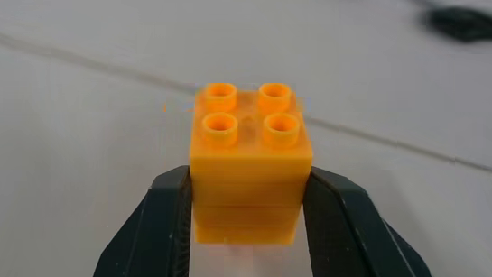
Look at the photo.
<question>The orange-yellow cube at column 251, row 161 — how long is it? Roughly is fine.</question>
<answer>Maybe 2 inches.</answer>
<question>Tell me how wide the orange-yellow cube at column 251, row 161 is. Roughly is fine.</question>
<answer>Something like 1 inch.</answer>
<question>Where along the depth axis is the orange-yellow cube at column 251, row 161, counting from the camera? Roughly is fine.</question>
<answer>I'd say 3 inches.</answer>
